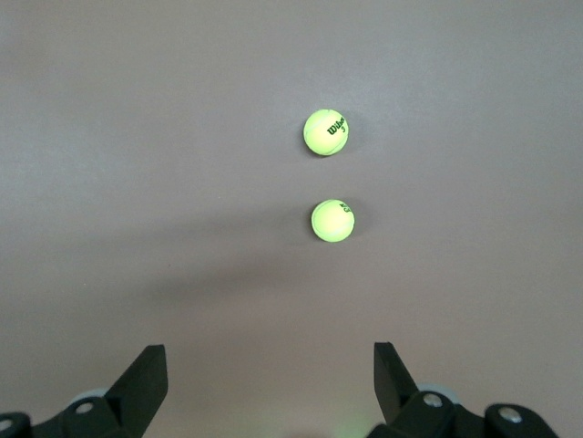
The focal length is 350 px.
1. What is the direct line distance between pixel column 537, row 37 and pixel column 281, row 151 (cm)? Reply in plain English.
Straight line: 43.4 centimeters.
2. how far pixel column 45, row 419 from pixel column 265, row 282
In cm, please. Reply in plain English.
~51.4 centimeters
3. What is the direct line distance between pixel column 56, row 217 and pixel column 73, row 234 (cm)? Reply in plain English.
They're about 4.0 centimeters apart.
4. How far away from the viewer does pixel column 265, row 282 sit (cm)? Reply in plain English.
I'd say 62.0 centimeters.
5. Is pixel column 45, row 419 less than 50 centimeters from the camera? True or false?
false
